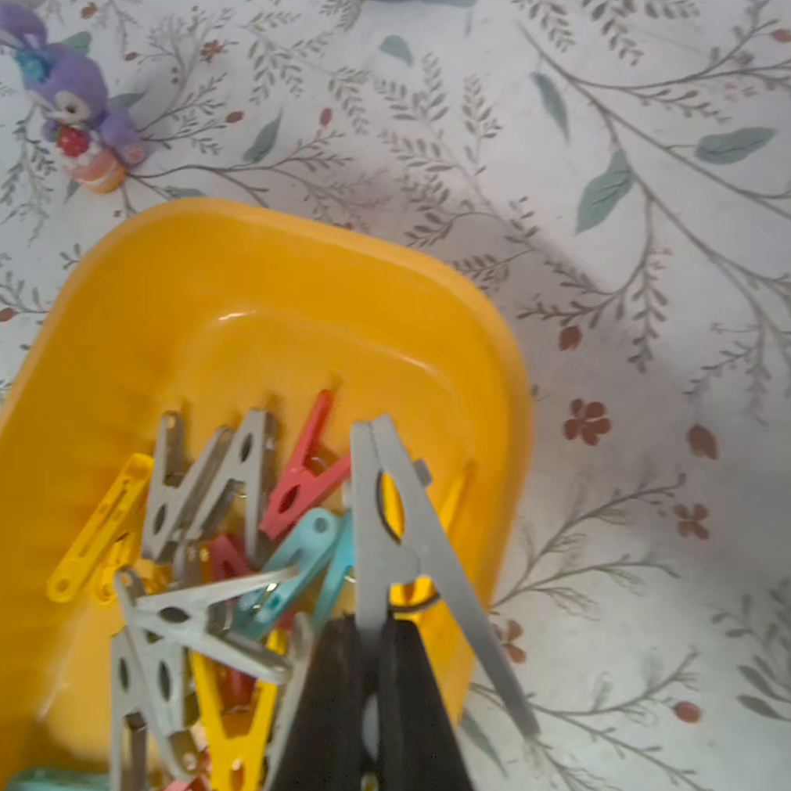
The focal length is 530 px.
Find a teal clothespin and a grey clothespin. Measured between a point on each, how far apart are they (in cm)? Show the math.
Teal clothespin: pixel (304, 551), depth ≈ 17.9 cm
Grey clothespin: pixel (242, 466), depth ≈ 20.6 cm
Difference in the image plane ≈ 3.5 cm
Depth difference = 20.6 - 17.9 = 2.7 cm
Straight-line distance = √(difference in the image plane² + depth difference²) = √(3.5² + 2.7²) = 4.4 cm
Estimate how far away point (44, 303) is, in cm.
27.0
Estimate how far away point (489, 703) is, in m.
0.182
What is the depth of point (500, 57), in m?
0.252
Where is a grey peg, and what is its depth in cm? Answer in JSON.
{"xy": [174, 498], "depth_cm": 20.8}
